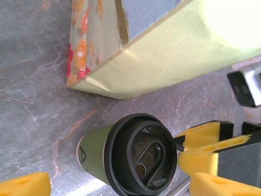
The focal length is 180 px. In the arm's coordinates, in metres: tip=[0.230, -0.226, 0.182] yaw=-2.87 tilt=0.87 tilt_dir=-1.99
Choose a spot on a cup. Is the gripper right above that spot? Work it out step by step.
Cup: pixel (131, 161)
Where the gripper would land: (39, 160)
Gap right in the picture ≈ 0.044 m
Gap up in the picture ≈ 0.004 m
Picture right, in the arm's axes = (cos(yaw), sin(yaw)) = (cos(-2.87), sin(-2.87)) = (-0.963, -0.268)
Picture up, in the arm's axes = (-sin(yaw), cos(yaw)) = (0.268, -0.963)
Move = gap right * picture right + gap up * picture up = 0.044 * (-0.963, -0.268) + 0.004 * (0.268, -0.963) = (-0.041, -0.016) m
Goal = tip + move = (0.230, -0.226) + (-0.041, -0.016) = (0.189, -0.242) m
Distance to move = sqrt((-0.041)^2 + (-0.016)^2) = 0.044 m
Lined up (within 0.02 m)? 0.044 >= 0.02, so no
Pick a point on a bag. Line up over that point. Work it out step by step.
Bag: pixel (166, 51)
Where the gripper would land: (39, 160)
Gap right in the picture ≈ 0.057 m
Gap up in the picture ≈ 0.093 m
Picture right, in the arm's axes = (cos(yaw), sin(yaw)) = (cos(-2.87), sin(-2.87)) = (-0.963, -0.268)
Picture up, in the arm's axes = (-sin(yaw), cos(yaw)) = (0.268, -0.963)
Move = gap right * picture right + gap up * picture up = 0.057 * (-0.963, -0.268) + 0.093 * (0.268, -0.963) = (-0.030, -0.105) m
Goal = tip + move = (0.230, -0.226) + (-0.030, -0.105) = (0.200, -0.331) m
Distance to move = sqrt((-0.030)^2 + (-0.105)^2) = 0.109 m
Lined up to begin with (within 0.02 m)? 0.109 >= 0.02, so no
